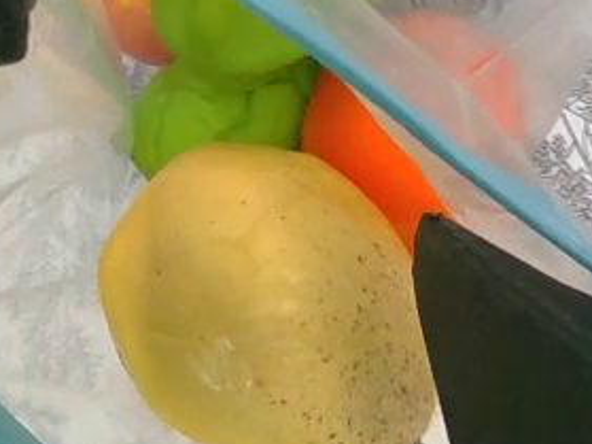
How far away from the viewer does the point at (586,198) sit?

It's roughly 12.2 in from the lens.

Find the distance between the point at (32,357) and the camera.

Estimated at 14.9 in.

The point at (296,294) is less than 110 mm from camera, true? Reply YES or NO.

NO.

